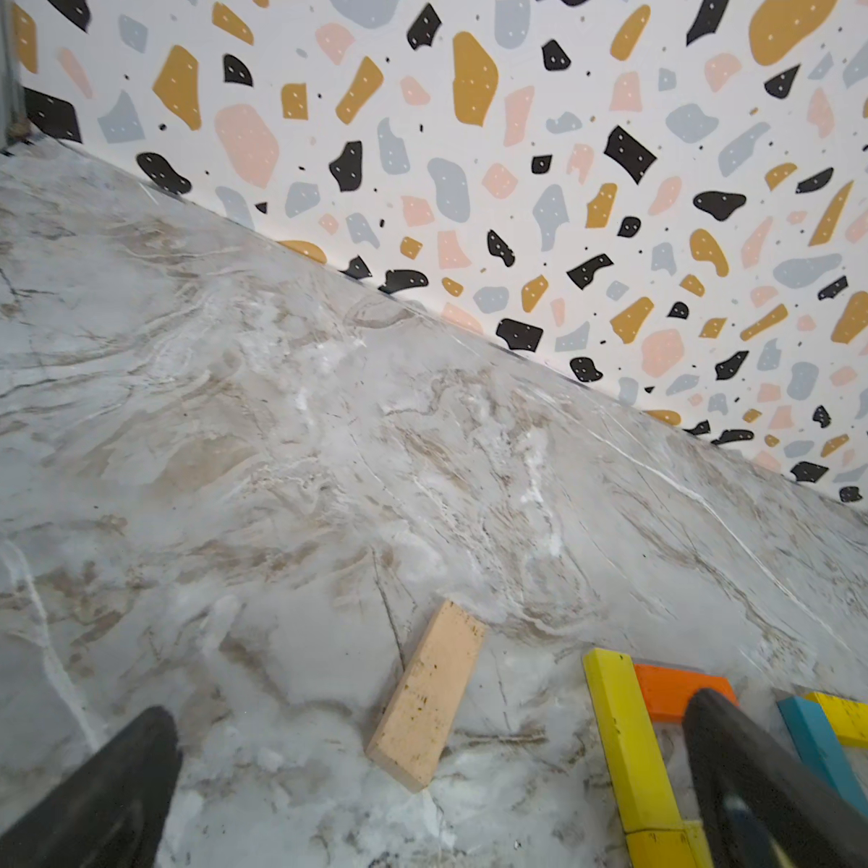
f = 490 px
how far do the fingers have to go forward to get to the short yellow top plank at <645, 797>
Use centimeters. 9.0 cm along the approach axis.
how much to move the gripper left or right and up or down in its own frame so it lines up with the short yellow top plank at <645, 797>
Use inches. Move the gripper 4.9 in right and 7.1 in down.
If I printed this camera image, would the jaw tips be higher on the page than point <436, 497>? No.
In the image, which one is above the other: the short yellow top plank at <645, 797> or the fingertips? The fingertips appear above the short yellow top plank at <645, 797> in the image.
